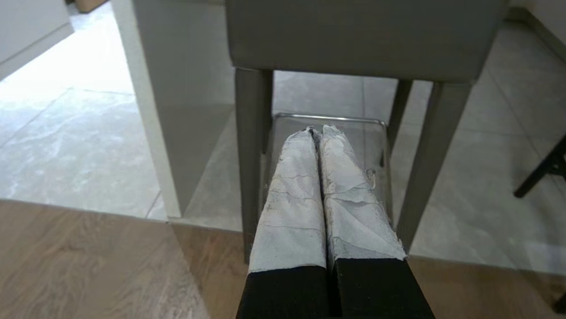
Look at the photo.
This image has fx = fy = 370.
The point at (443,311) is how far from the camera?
32.1 inches
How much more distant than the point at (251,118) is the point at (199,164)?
18.2 inches
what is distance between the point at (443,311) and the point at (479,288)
4.8 inches
